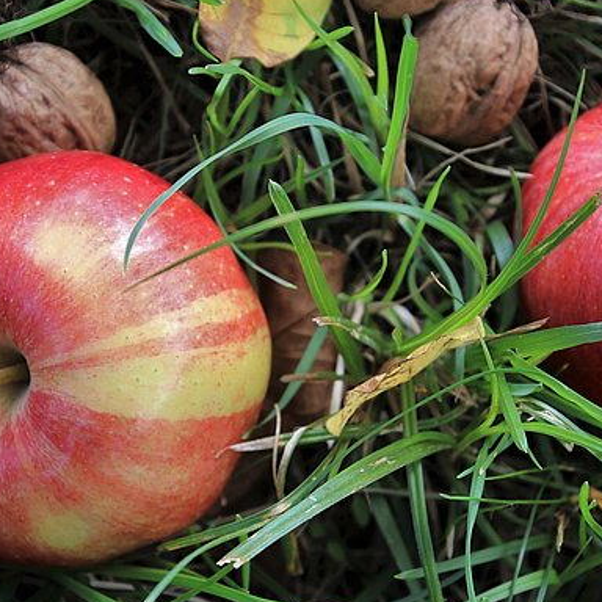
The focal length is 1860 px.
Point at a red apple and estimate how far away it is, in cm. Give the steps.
Location: (58, 359)
Endpoints: (18, 162), (102, 557)
Apparent size = sqrt((102 - 18)**2 + (557 - 162)**2) = 404 px
Real size ~ 7.8 cm
Distance = focal length * real size / apparent size = 1860 * 7.8 / 404 = 35.9 cm
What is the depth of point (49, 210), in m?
0.36
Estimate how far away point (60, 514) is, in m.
0.36
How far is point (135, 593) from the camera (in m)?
0.39
